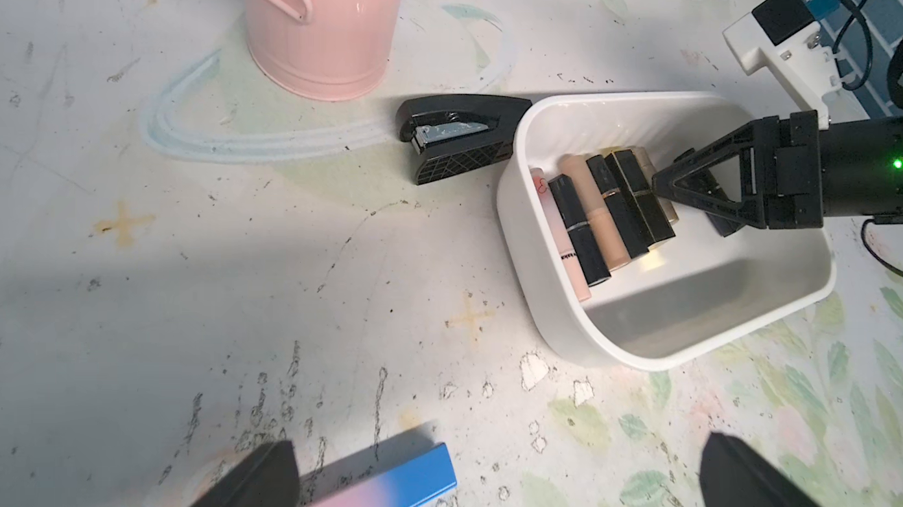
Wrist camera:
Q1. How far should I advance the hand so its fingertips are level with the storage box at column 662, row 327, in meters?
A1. 0.178 meters from the fingertips.

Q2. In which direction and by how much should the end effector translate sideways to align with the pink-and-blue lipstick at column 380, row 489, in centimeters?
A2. 5.3 centimeters left or so.

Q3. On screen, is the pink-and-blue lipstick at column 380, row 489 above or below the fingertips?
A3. In the image, the pink-and-blue lipstick at column 380, row 489 is below the fingertips.

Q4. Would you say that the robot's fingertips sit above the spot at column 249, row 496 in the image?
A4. Yes.

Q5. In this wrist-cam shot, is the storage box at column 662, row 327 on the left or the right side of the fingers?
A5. Pretty sure it's right.

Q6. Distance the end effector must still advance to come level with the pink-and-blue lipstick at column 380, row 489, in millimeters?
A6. That'd be 59 millimeters.

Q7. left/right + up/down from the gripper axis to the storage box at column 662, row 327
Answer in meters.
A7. Move 0.119 meters right and 0.131 meters down.

